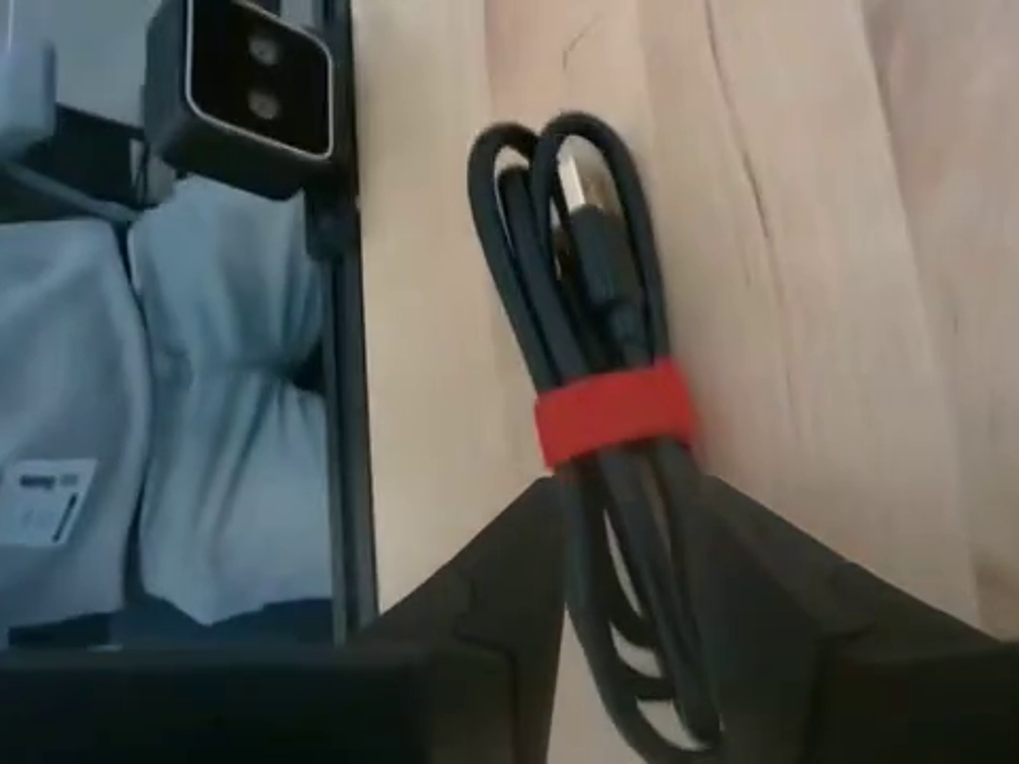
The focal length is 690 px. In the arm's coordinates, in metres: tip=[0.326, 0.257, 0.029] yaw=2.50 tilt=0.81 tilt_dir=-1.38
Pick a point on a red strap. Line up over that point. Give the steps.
Red strap: pixel (608, 410)
Spot straight below the gripper: (672, 500)
Offset right in the image ~ -0.011 m
Offset up in the image ~ 0.016 m
Image right, in the arm's axes = (cos(yaw), sin(yaw)) = (cos(2.50), sin(2.50)) = (-0.801, 0.598)
Image up, in the arm's axes = (-sin(yaw), cos(yaw)) = (-0.598, -0.801)
Move = offset right * image right + offset up * image up = -0.011 * (-0.801, 0.598) + 0.016 * (-0.598, -0.801) = (-0.001, -0.019) m
New position = tip + move = (0.326, 0.257) + (-0.001, -0.019) = (0.325, 0.238) m
Distance to move = sqrt((-0.001)**2 + (-0.019)**2) = 0.019 m
Lined up to begin with (within 0.02 m)? 0.019 < 0.02, so yes
